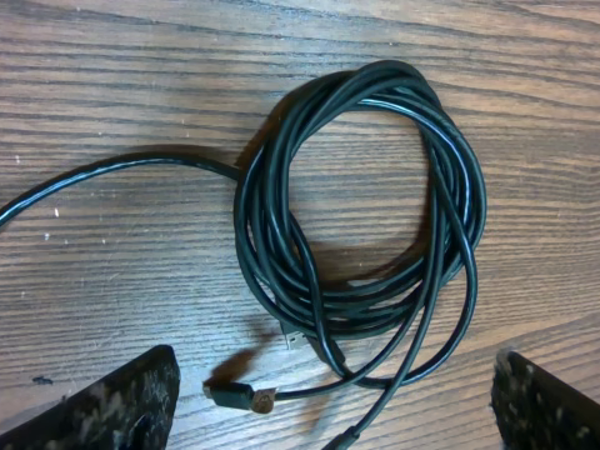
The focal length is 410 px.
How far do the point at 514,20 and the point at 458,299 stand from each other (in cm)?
13.6

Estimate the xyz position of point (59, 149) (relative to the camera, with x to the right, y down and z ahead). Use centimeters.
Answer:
(-9.0, -2.8, 16.1)

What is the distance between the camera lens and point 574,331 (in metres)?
0.230

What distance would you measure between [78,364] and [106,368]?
0.039 ft

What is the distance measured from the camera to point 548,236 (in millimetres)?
206

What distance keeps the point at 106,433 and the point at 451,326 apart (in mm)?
185

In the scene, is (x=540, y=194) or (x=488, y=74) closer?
(x=488, y=74)

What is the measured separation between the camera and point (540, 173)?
19.3cm

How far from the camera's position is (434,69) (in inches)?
6.70

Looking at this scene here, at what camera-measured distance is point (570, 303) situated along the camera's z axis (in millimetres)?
223

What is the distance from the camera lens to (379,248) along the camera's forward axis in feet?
0.634

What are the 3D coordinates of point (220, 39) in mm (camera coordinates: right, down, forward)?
(-29, -70, 156)

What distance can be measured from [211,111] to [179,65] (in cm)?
2.0

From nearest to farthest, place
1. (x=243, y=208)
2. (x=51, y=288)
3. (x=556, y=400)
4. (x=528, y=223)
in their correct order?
1. (x=556, y=400)
2. (x=243, y=208)
3. (x=51, y=288)
4. (x=528, y=223)

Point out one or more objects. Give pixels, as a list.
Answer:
- cables (263, 236)

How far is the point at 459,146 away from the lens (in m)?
0.160

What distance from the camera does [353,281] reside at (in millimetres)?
197

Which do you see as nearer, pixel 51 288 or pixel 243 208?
pixel 243 208
